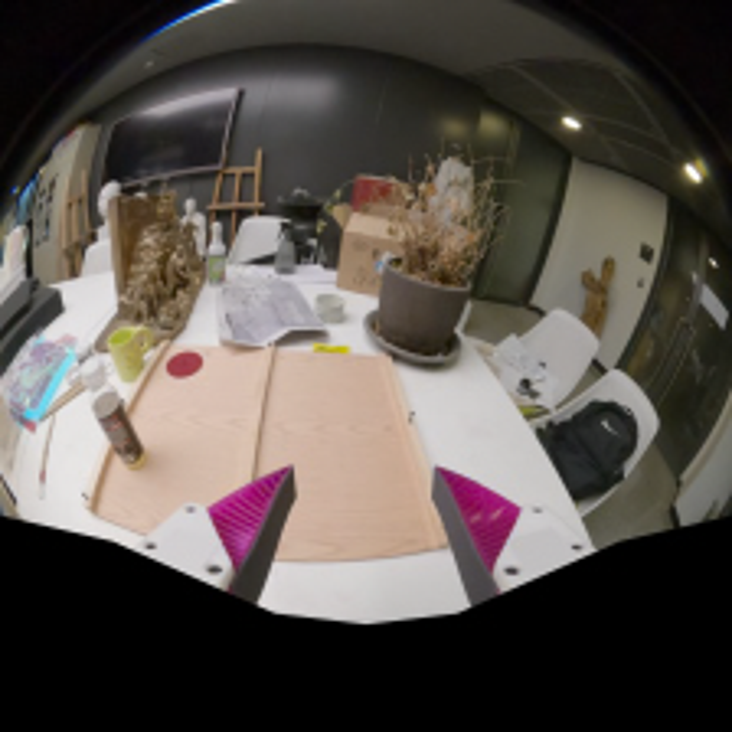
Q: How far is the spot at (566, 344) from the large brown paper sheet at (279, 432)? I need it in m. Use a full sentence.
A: Going straight from the spot at (566, 344) to the large brown paper sheet at (279, 432) covers 1.36 meters.
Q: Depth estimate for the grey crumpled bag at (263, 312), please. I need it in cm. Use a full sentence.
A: Looking through the camera, the grey crumpled bag at (263, 312) is about 75 centimeters away.
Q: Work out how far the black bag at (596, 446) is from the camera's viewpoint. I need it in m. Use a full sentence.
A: The z-distance from the camera to the black bag at (596, 446) is 0.72 meters.
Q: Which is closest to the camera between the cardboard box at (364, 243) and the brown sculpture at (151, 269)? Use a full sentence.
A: In this photo, of the cardboard box at (364, 243) and the brown sculpture at (151, 269), the one closer to the camera is the brown sculpture.
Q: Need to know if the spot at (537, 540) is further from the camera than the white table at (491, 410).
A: No
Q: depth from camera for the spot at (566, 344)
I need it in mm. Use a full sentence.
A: Seen from the camera, the spot at (566, 344) lies at a depth of 1167 millimeters.
